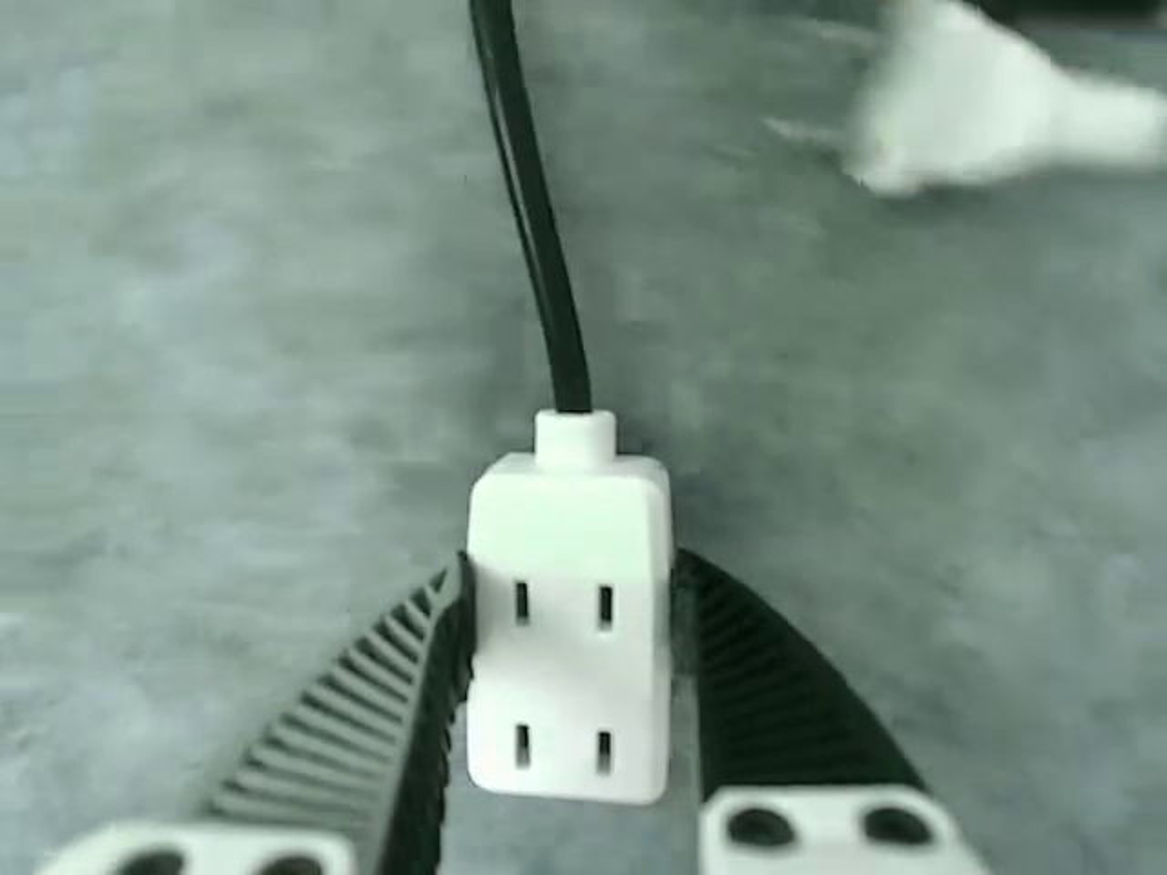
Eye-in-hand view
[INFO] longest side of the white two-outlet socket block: 55 mm.
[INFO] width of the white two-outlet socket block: 27 mm.
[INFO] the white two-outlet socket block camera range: 114 mm.
